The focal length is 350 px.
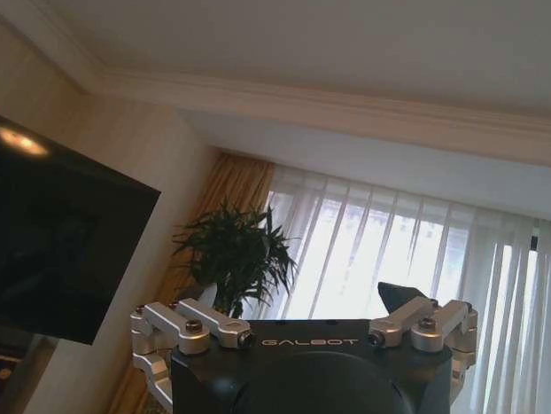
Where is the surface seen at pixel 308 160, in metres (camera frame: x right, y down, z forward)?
(0.241, -0.341, 2.532)

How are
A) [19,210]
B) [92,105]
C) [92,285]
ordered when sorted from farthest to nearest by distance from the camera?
[92,105] → [92,285] → [19,210]

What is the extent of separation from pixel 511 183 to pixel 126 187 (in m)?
2.173

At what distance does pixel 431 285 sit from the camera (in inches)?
94.17

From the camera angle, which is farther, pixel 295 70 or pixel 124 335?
pixel 124 335

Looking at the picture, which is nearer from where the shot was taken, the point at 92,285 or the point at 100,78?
the point at 92,285

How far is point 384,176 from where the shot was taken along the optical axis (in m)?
2.398

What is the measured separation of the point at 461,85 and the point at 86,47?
7.927ft

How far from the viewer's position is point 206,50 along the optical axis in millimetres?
2045

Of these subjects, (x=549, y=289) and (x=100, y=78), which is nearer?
(x=549, y=289)

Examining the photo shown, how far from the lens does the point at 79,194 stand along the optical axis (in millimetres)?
1846

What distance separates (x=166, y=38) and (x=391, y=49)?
1289 mm

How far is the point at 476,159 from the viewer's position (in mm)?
1785

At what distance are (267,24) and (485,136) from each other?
48.25 inches

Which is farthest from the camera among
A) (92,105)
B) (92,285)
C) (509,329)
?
(92,105)

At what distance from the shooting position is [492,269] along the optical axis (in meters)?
2.347

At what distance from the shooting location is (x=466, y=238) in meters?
2.452

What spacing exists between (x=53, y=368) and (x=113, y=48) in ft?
6.662

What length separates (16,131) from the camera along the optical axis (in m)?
1.674

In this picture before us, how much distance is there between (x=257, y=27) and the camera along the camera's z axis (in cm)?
173.3

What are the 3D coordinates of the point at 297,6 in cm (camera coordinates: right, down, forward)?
(9.5, -87.8, 152.6)

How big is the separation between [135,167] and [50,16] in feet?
3.418

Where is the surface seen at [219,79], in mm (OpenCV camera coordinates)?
(-369, -838, 2298)
